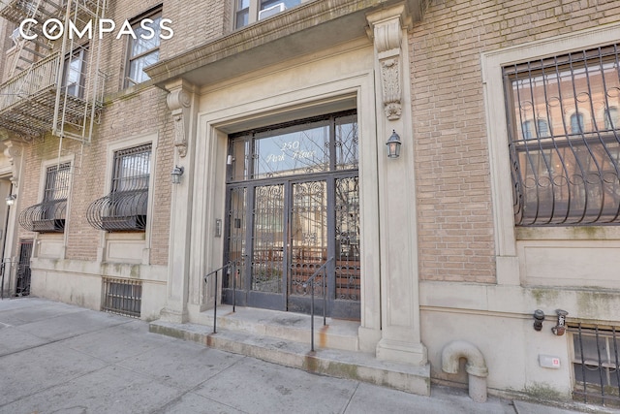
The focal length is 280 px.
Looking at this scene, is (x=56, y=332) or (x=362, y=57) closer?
(x=362, y=57)

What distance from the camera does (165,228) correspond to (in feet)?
17.9

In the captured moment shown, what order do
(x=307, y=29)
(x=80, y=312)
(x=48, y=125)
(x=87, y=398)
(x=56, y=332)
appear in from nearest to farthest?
(x=87, y=398) < (x=307, y=29) < (x=56, y=332) < (x=80, y=312) < (x=48, y=125)

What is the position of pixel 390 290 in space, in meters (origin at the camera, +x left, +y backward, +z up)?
(-0.97, -3.37, -1.00)

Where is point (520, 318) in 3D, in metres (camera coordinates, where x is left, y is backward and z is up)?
(-2.21, -2.95, -1.17)

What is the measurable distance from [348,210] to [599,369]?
319 centimetres

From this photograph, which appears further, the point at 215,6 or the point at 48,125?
the point at 48,125

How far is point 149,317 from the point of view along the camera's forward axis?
17.9 ft

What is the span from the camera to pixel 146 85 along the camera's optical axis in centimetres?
609

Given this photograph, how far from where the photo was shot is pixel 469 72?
3443 mm

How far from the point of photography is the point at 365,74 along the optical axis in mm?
3955

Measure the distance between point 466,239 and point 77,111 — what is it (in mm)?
8729

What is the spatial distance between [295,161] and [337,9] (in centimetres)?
231

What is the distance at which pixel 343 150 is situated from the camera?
15.2 ft

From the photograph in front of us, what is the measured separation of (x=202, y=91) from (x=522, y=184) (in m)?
5.37

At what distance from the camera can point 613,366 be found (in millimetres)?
2742

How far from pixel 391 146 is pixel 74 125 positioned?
773cm

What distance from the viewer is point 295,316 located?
14.7ft

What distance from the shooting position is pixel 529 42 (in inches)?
128

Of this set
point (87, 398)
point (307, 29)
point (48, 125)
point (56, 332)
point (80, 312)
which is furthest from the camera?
point (48, 125)

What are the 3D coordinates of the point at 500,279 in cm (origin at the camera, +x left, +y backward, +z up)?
(-206, -305, -79)

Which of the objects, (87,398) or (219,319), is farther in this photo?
(219,319)

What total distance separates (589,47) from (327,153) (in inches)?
130
